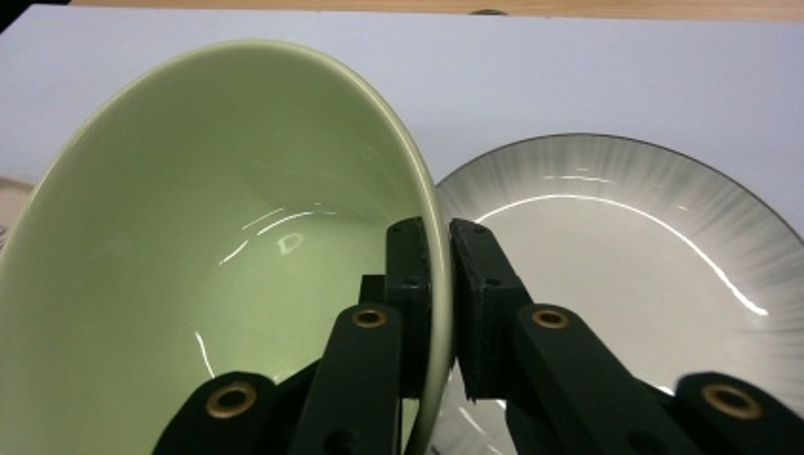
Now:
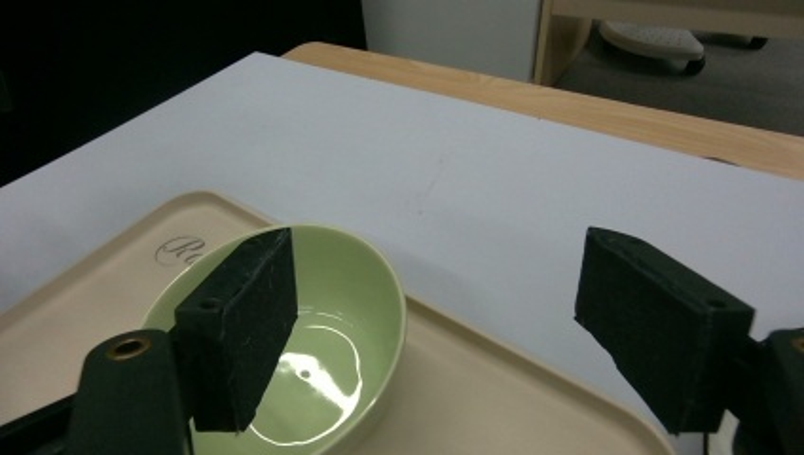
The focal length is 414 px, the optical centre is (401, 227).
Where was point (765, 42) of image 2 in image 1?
out of view
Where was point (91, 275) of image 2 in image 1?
out of view
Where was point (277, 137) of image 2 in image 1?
[70, 101]
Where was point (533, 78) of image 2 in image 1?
out of view
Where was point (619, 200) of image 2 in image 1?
[384, 77]
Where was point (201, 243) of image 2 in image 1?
[7, 231]
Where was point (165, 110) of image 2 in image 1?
out of view
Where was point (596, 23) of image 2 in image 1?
out of view
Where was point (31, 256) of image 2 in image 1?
out of view
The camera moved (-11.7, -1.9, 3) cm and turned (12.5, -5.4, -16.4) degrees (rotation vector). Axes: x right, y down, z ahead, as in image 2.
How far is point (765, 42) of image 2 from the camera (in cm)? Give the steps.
In image 1: out of view, so can't triangulate
Depth by eye ≈ 157.1 cm
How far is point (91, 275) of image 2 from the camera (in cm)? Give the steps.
In image 1: out of view, so can't triangulate
Depth by eye ≈ 29.5 cm
